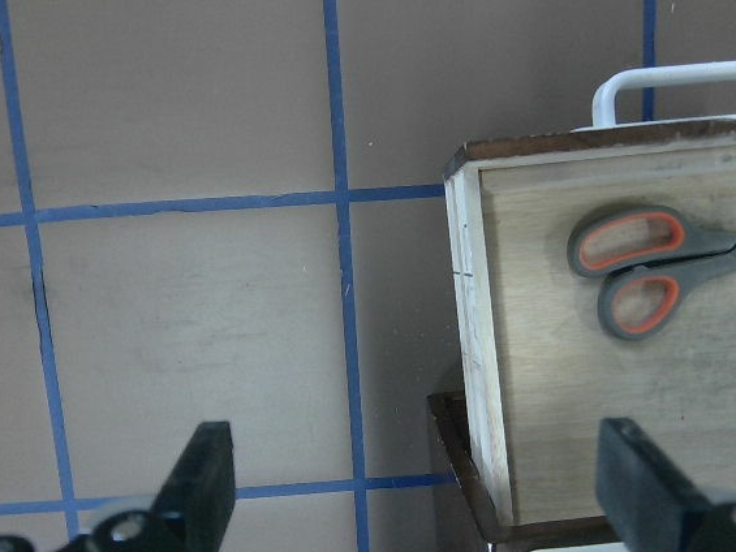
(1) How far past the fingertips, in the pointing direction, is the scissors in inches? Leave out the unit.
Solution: 8.2
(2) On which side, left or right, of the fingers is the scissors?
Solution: right
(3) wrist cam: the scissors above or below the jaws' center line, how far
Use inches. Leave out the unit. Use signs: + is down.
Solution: -0.4
